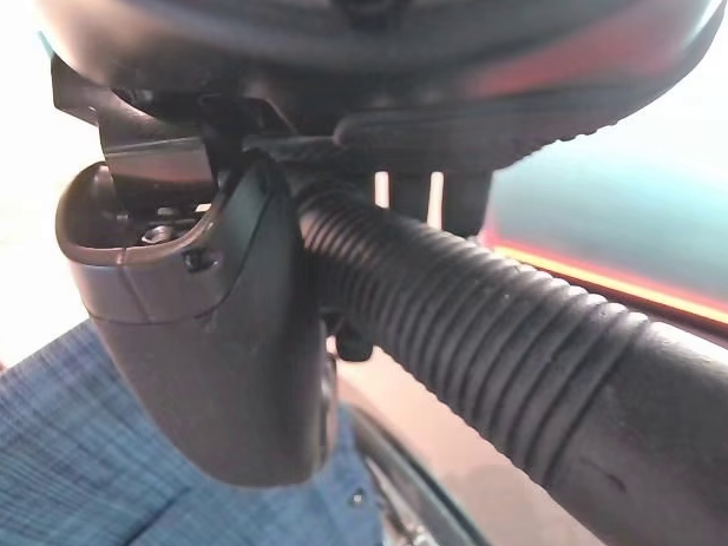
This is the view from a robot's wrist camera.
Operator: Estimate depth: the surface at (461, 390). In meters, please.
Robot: 0.064 meters.
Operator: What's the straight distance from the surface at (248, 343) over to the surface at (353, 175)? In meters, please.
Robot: 0.051 meters.
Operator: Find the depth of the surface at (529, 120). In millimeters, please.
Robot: 58 millimeters.
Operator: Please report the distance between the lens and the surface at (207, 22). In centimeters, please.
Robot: 4.9 centimeters.
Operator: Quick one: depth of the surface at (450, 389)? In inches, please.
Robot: 2.6 inches.
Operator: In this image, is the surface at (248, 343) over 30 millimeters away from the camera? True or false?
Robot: True.
